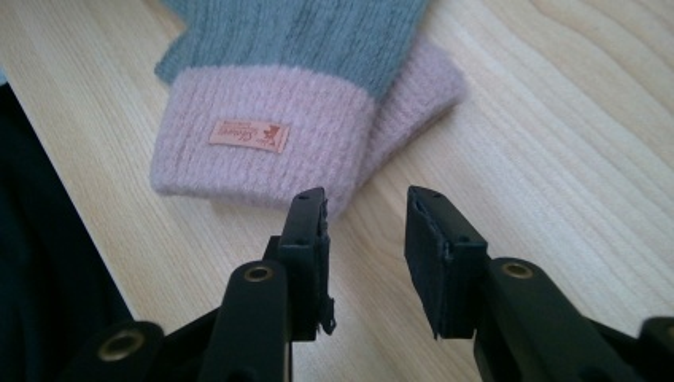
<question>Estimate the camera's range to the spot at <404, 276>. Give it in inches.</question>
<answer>Roughly 5.6in.</answer>
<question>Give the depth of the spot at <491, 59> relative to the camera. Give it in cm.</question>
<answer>15.2cm.</answer>
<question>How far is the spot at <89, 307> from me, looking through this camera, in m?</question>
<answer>Maybe 0.171m.</answer>
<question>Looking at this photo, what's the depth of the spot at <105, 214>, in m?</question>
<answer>Roughly 0.162m from the viewpoint.</answer>
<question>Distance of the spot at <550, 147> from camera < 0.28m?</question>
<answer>Yes</answer>
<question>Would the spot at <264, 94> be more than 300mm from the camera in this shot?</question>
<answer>No</answer>
